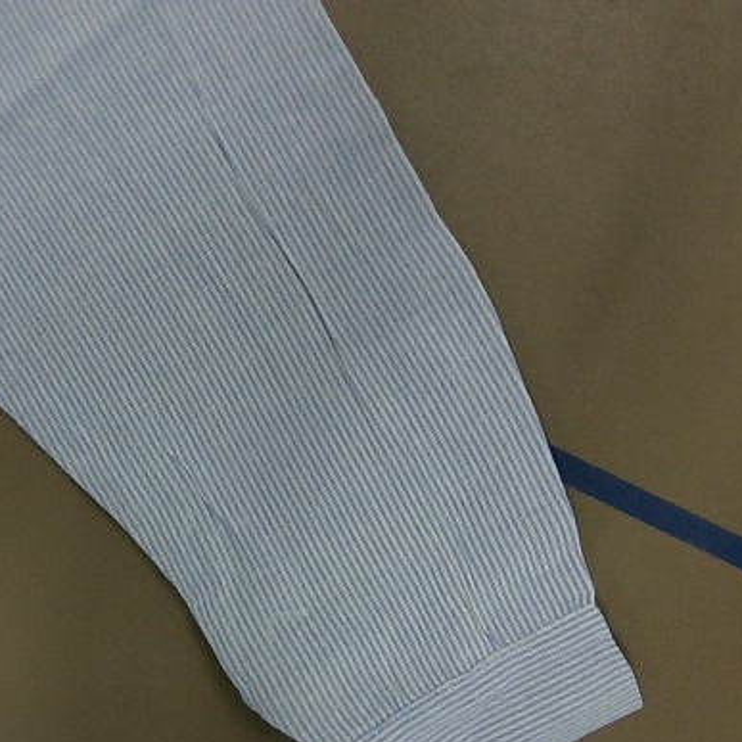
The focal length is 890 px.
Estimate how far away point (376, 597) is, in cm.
30.9
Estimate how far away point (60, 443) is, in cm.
31.0
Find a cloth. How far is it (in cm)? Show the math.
Location: (156, 219)
Edge pixels: (44, 448), (391, 133)
Apparent span = sqrt((391 - 44)**2 + (448 - 133)**2) = 469 px
Physical span ~ 15.9 cm
Depth = focal length * physical span / apparent span = 890 * 15.9 / 469 = 30.2 cm
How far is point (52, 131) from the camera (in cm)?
30.1
